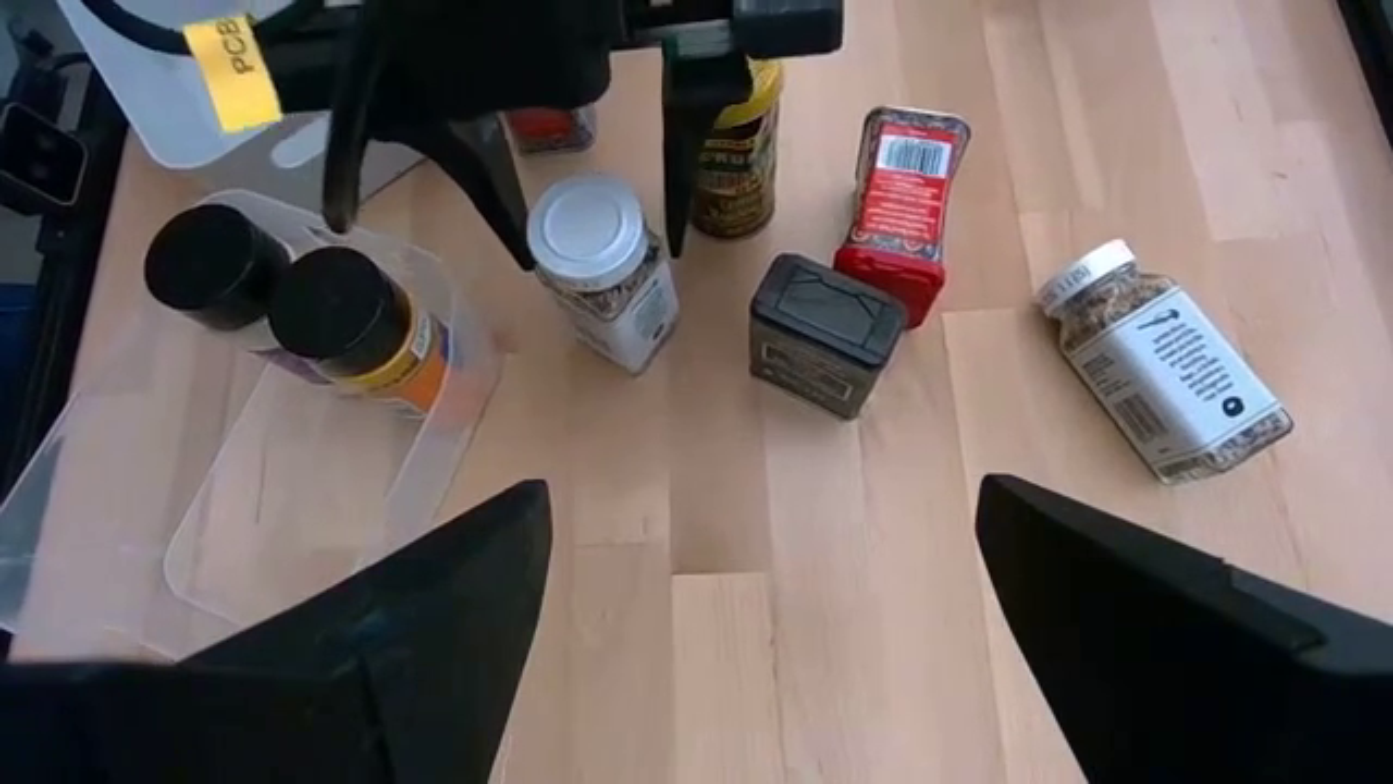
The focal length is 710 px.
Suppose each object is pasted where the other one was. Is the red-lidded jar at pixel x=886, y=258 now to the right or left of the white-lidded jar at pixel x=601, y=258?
left
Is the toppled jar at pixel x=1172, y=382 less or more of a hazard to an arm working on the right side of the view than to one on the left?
more
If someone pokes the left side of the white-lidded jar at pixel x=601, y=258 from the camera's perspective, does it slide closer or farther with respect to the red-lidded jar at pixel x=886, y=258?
closer
